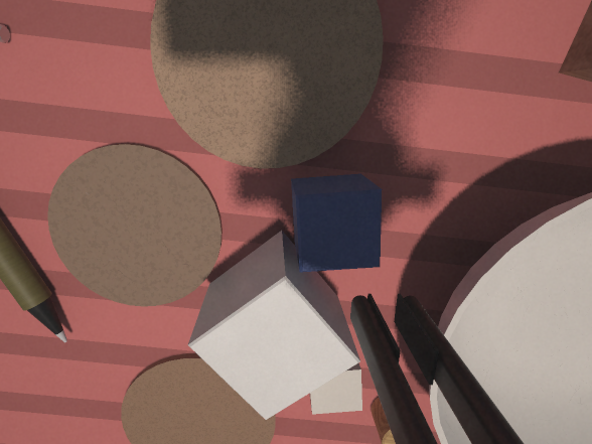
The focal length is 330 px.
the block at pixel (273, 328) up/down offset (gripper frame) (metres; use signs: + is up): -0.024
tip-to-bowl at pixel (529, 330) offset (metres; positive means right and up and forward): [0.110, -0.060, 0.067]
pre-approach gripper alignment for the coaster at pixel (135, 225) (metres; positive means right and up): [-0.105, 0.002]
